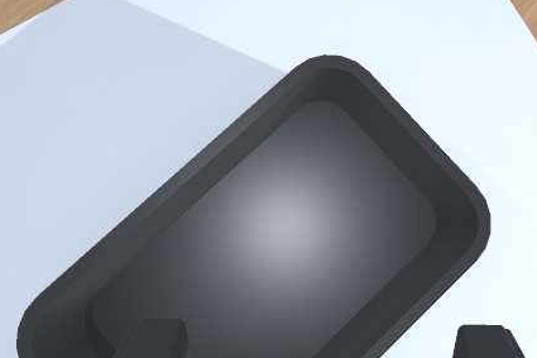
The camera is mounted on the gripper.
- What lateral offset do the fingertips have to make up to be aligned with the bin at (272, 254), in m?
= left 0.026
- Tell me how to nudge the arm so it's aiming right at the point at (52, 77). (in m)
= left 0.142, then up 0.009
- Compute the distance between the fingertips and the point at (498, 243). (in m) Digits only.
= 0.181
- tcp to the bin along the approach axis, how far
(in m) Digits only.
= 0.123
